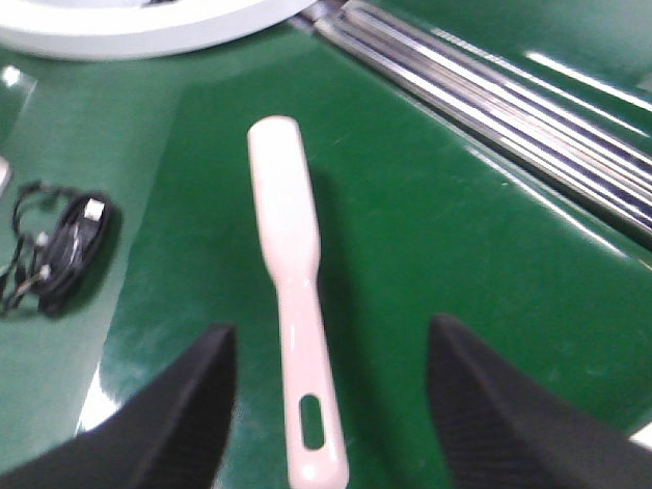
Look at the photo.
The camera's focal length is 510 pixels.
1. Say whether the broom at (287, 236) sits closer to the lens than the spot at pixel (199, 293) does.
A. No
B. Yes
B.
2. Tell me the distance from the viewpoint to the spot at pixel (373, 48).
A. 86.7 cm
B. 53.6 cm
B.
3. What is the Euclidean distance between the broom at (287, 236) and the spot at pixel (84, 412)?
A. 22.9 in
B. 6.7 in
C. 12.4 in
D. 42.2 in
B.
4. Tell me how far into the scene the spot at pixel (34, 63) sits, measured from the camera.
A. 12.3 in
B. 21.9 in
B.
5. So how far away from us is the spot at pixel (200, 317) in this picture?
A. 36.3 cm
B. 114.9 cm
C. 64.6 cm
A.
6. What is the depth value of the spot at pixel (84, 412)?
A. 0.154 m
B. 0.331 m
B.
